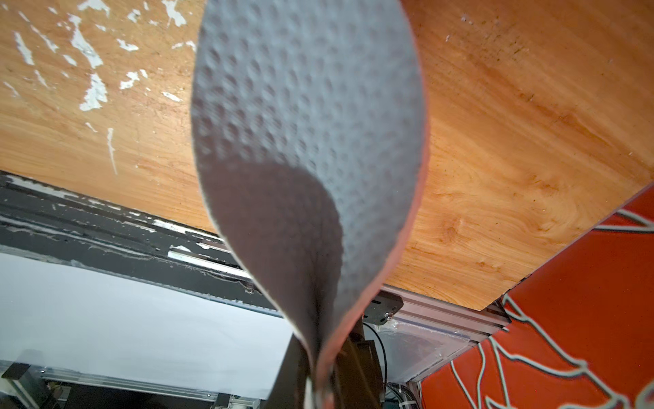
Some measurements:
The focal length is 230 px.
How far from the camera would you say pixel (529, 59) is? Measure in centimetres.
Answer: 18.6 cm
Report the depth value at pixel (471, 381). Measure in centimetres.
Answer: 42.6 cm
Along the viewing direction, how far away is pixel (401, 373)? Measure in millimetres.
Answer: 506 mm
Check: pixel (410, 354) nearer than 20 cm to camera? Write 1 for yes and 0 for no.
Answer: 0
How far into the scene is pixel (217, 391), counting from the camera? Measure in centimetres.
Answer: 56.3 cm
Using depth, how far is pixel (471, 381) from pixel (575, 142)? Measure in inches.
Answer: 16.6 in
